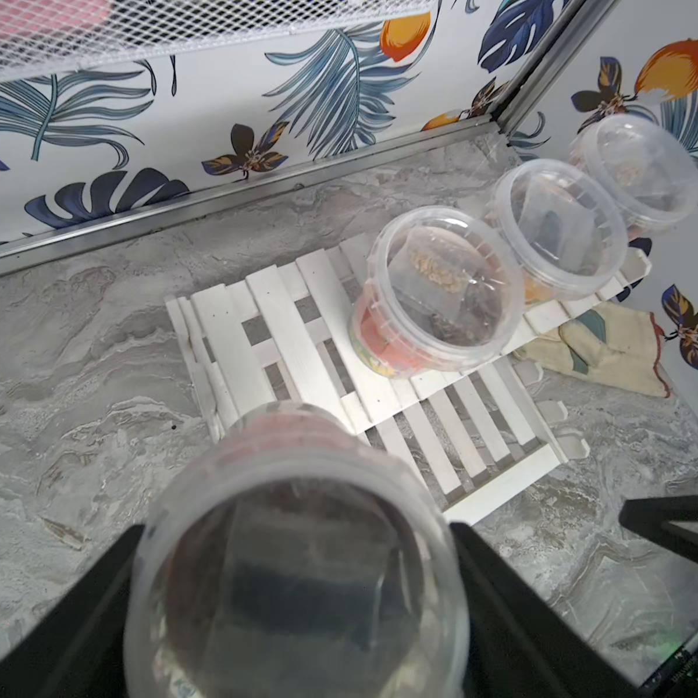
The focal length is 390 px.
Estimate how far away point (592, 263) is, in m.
0.186
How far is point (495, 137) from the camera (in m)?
0.720
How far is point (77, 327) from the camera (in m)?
0.469
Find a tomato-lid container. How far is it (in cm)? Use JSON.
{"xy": [441, 301], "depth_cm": 16.8}
